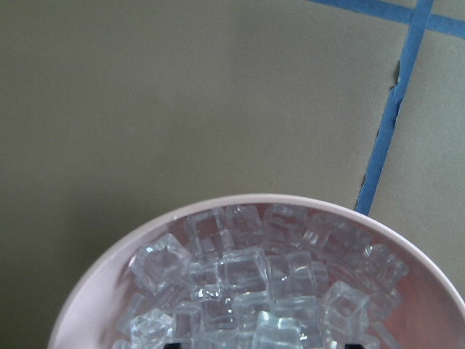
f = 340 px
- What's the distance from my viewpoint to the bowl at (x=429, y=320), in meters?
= 0.171
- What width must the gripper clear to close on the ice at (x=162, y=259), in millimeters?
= 31
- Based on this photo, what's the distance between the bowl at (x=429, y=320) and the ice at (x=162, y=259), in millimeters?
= 143
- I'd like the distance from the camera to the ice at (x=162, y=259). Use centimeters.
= 18.6
